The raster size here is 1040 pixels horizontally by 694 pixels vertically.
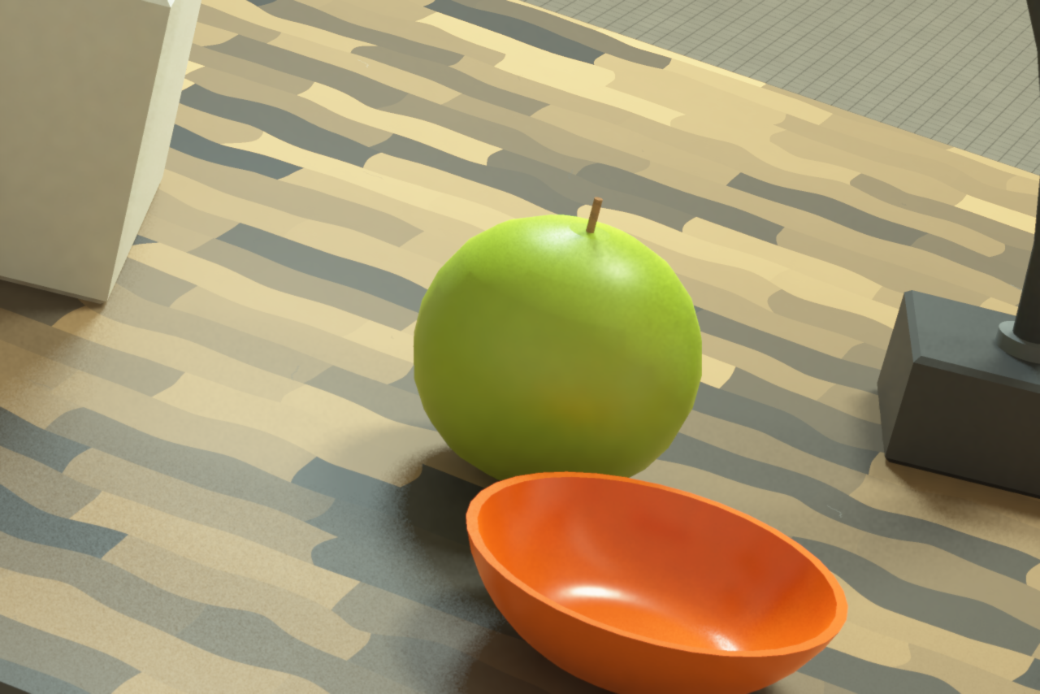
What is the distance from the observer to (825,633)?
980 millimetres

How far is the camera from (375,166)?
1329mm

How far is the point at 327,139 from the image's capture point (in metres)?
1.343

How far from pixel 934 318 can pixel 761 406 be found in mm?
62

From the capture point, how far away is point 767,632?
3.337ft

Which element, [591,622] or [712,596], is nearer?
[591,622]

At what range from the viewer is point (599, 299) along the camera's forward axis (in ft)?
3.466

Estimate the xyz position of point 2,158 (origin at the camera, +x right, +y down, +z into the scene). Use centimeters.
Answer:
(-15.5, -5.6, 113.2)

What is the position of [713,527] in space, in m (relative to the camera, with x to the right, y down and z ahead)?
(0.053, 0.049, 1.041)

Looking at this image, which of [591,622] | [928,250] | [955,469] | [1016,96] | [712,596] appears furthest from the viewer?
[1016,96]

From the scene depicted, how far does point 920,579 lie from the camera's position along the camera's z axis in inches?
43.47

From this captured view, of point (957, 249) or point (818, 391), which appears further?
point (957, 249)

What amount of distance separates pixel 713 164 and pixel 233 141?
0.668 feet

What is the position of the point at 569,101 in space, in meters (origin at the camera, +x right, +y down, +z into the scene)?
(0.019, -0.094, 1.453)

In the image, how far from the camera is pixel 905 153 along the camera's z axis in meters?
1.498

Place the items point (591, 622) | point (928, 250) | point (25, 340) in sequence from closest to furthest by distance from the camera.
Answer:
point (591, 622) < point (25, 340) < point (928, 250)

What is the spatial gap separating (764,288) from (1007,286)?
11.4 centimetres

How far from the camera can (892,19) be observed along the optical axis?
16.929 ft

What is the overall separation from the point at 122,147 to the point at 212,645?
0.223 m

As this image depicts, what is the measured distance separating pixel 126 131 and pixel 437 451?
5.29 inches

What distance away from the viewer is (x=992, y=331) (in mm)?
1209

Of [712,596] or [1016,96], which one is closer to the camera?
[712,596]

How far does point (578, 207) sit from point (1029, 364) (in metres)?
0.213
